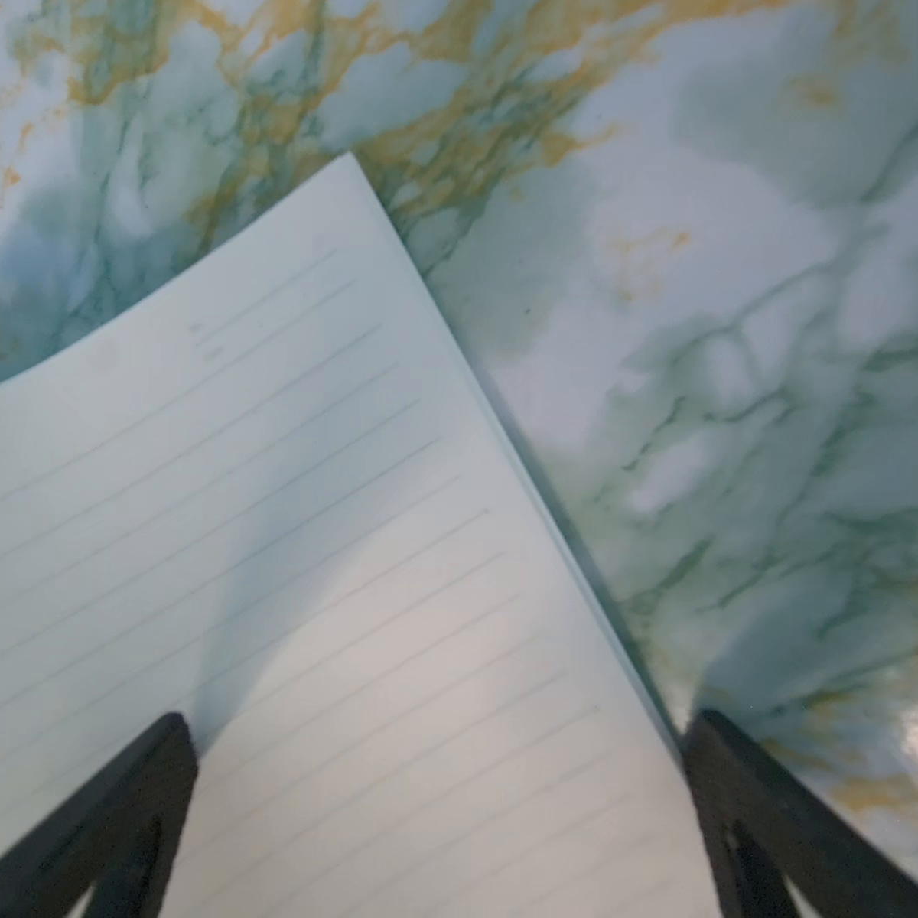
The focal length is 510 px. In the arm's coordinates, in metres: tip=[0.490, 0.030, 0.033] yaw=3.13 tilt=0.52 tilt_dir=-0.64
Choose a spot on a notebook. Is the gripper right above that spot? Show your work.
Notebook: pixel (232, 524)
Going straight down, the gripper lands at: (456, 688)
Error right in the image ≈ -0.048 m
Error up in the image ≈ 0.031 m
Image right, in the arm's axes = (cos(yaw), sin(yaw)) = (cos(3.13), sin(3.13)) = (-1.000, 0.012)
Image up, in the arm's axes = (-sin(yaw), cos(yaw)) = (-0.012, -1.000)
Move = error right · image right + error up · image up = -0.048 · (-1.000, 0.012) + 0.031 · (-0.012, -1.000) = (0.048, -0.032) m
Target = tip + move = (0.490, 0.030) + (0.048, -0.032) = (0.538, -0.002) m
Length of the move = √(0.048² + (-0.032)²) = 0.058 m
Lined up (within 0.02 m)? 0.058 ≥ 0.02, so no
